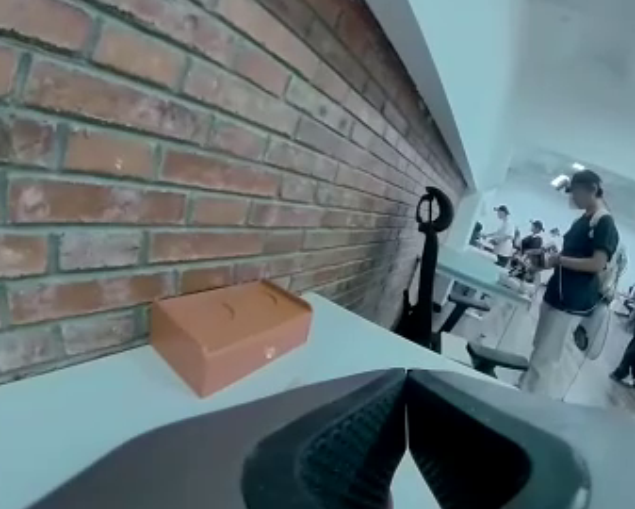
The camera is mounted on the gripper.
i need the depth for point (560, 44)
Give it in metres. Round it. 1.67
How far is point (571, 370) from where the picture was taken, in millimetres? 1427
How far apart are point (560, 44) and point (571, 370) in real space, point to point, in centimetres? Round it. 304
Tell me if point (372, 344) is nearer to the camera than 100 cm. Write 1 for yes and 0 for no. 1
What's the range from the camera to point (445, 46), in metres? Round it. 0.57
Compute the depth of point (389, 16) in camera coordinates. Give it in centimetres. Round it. 45
